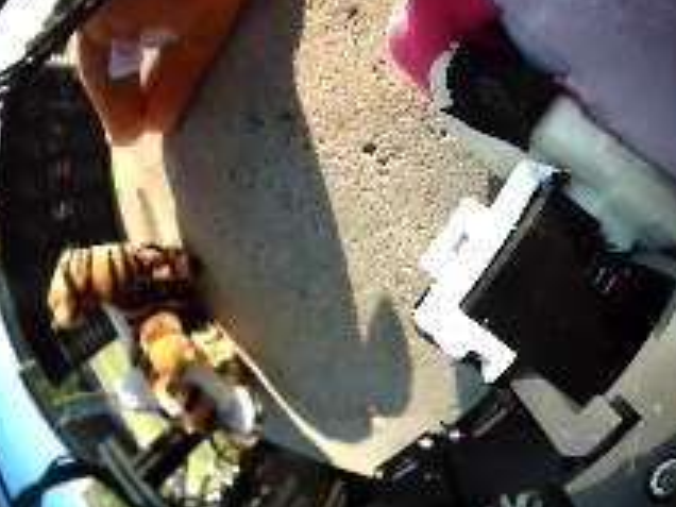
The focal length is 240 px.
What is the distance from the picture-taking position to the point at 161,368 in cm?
10.3

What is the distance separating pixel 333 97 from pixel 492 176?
6.8cm

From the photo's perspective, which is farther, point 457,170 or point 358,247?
point 358,247

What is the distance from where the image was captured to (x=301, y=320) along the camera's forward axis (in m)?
0.130

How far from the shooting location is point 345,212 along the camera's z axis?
100 mm

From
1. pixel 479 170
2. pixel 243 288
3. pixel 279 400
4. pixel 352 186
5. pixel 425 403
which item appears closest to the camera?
pixel 479 170

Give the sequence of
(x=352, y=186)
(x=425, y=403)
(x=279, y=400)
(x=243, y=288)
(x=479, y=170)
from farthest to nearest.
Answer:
(x=279, y=400) > (x=243, y=288) > (x=425, y=403) > (x=352, y=186) > (x=479, y=170)

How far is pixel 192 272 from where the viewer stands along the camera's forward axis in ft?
0.488

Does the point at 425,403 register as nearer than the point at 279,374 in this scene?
Yes

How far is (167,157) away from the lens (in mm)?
140

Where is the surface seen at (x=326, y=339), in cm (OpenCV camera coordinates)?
(-0.7, 4.7, 12.8)

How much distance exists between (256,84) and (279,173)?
47 millimetres

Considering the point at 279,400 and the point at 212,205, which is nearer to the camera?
the point at 212,205

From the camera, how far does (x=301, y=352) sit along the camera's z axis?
140 millimetres

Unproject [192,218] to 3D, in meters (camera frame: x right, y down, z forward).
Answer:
(-0.093, -0.023, 0.143)

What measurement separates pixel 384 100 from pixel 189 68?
106 millimetres

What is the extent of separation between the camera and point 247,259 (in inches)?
5.22

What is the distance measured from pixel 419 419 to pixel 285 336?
9.6cm

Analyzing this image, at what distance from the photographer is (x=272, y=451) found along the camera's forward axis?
36.9 cm

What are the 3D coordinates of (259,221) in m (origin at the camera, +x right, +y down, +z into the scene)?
(-0.040, -0.016, 0.120)

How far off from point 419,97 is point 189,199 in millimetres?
141

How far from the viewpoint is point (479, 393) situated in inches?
3.91
